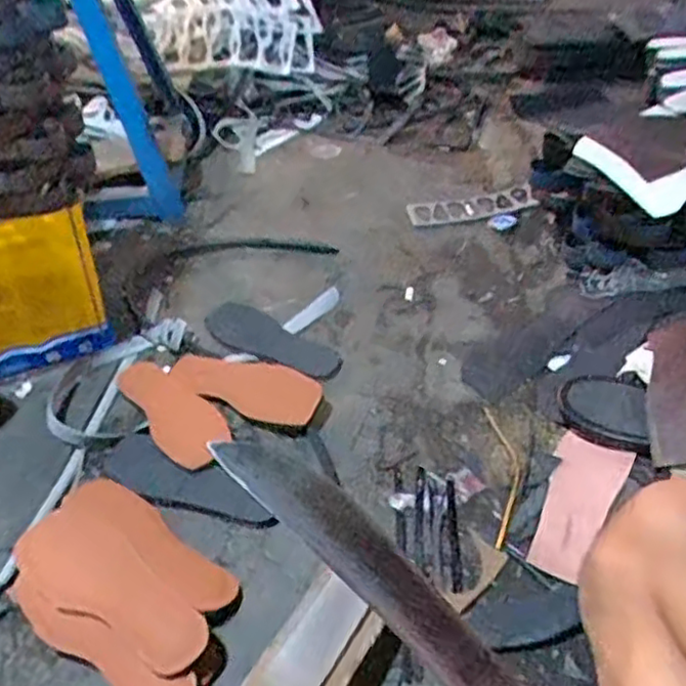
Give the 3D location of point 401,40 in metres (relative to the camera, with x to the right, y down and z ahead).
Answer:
(0.194, -0.997, 2.304)

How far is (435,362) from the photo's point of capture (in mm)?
1051

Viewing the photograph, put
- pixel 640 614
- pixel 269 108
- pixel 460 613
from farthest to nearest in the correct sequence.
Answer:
pixel 269 108, pixel 460 613, pixel 640 614

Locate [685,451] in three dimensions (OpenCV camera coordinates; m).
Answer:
(0.412, 0.130, 0.841)

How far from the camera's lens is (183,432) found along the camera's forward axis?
3.057 ft

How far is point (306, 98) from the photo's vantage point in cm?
198.1

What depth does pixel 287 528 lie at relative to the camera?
808 mm

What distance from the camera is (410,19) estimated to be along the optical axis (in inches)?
91.54

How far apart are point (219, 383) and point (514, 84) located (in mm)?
1198

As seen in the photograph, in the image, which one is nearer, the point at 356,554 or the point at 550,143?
the point at 356,554

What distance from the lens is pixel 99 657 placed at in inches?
26.98

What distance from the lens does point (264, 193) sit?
148.0 centimetres

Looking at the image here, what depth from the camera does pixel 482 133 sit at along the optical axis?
68.75 inches

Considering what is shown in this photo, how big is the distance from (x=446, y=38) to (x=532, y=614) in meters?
1.89

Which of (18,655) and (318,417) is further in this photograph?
(318,417)

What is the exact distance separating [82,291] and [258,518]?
462 mm

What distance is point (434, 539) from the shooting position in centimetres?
79.0

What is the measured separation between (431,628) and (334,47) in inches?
81.94

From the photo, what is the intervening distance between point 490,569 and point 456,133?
3.972ft

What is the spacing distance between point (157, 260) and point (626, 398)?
2.813 ft

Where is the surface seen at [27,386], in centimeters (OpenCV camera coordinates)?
(-46.8, 6.5, 103.7)

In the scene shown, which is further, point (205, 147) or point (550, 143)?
point (205, 147)

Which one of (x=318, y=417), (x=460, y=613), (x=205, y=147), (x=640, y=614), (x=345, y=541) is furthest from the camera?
(x=205, y=147)
